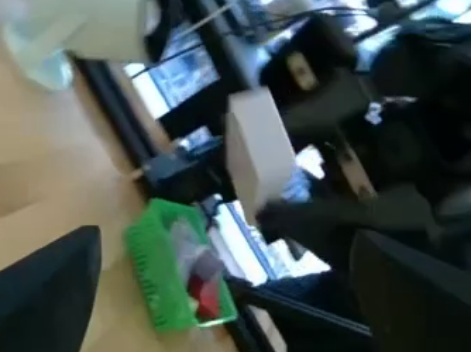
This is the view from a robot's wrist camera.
Question: Along the tool's pointing axis, how far past the tip is the clock at <260, 152>? Give it in centimeters.
Answer: 6.5 cm

Question: With respect to the gripper, is the clock at <260, 152> located on the left or on the right?
Answer: Right

Question: State the up/down offset of the clock at <260, 152> from the gripper's pointing line in the gripper frame. Give it in centimeters.
Answer: Up 0.3 cm

